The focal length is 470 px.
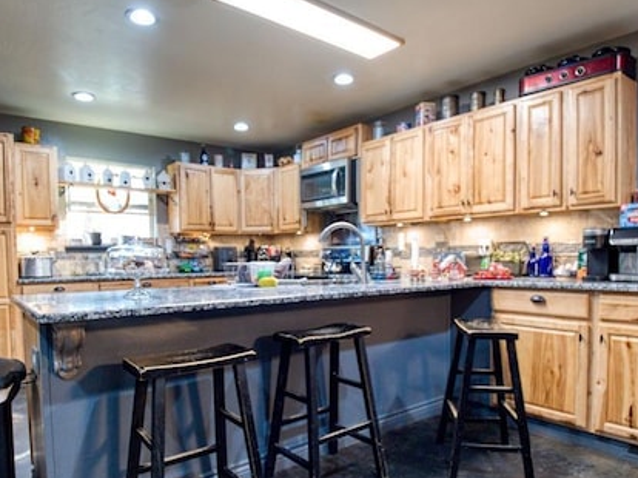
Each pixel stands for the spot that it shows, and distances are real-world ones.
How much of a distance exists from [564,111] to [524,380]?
1.75 metres

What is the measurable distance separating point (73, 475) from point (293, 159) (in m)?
4.38

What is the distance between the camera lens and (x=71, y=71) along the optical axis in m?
3.59

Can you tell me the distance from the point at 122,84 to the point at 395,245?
274 cm

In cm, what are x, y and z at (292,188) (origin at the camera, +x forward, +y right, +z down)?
(543, -31, -55)

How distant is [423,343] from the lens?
3.07m

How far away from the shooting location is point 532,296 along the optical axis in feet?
9.49

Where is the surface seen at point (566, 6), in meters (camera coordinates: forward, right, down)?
(2.85, 1.39, -1.29)

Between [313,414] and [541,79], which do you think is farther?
[541,79]

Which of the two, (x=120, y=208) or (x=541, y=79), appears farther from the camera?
(x=120, y=208)

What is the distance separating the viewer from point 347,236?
5080 mm

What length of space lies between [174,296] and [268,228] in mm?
3503

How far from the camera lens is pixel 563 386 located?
272cm

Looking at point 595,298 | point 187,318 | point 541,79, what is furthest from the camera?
point 541,79

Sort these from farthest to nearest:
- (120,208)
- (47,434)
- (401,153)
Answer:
(120,208) → (401,153) → (47,434)

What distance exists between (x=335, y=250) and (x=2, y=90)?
10.8 ft

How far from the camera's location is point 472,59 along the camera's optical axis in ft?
11.7

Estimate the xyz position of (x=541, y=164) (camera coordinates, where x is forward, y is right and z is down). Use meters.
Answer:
(3.30, 1.50, -0.49)

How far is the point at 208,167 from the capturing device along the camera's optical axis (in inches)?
213

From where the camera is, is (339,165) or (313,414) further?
(339,165)

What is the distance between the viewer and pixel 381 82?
3.99 meters

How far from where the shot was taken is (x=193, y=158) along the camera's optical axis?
5684mm

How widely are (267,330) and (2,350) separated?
2.98m
